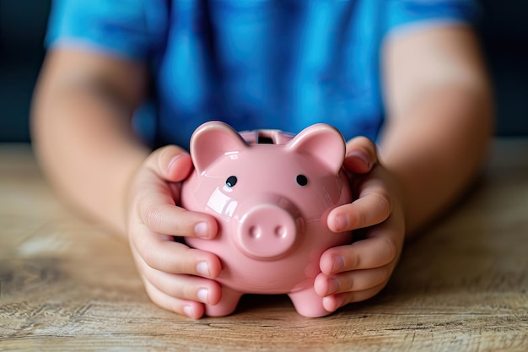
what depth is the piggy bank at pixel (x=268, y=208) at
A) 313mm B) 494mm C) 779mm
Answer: B)
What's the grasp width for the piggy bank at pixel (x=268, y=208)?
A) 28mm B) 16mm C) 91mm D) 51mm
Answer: C)
